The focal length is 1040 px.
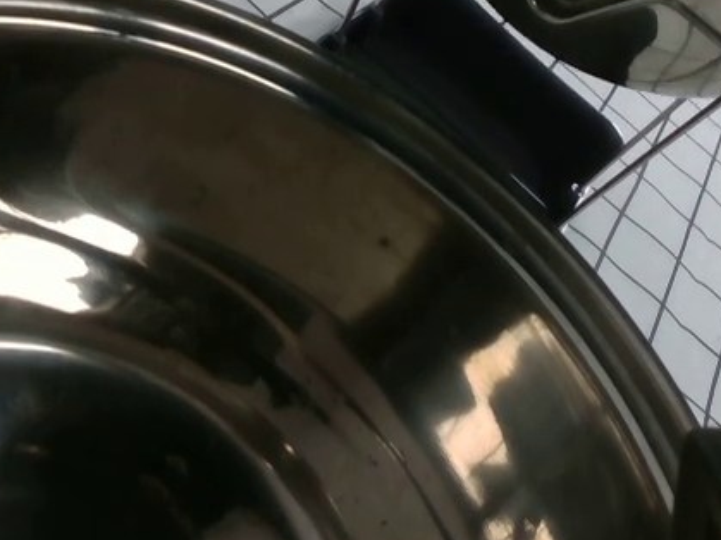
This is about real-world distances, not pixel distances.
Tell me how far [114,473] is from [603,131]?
34.8 centimetres

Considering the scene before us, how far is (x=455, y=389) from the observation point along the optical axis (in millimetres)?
290

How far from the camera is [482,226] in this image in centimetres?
28.1

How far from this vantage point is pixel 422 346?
292 mm

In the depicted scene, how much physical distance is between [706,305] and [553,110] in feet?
0.485

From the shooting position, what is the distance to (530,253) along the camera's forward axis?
28.1cm

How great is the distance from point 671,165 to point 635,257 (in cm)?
12.0

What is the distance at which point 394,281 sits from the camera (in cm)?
29.1

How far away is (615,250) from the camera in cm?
58.5

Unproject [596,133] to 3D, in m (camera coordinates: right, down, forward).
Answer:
(0.125, -0.073, 0.554)

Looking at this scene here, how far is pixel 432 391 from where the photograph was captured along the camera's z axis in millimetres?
292

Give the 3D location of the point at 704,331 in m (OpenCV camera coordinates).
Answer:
(0.191, 0.034, 0.583)

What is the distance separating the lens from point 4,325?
0.293 m

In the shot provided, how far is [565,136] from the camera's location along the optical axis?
1.835ft

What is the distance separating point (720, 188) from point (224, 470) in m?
0.499

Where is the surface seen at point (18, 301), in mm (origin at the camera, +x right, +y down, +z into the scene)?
(-96, 9, 292)
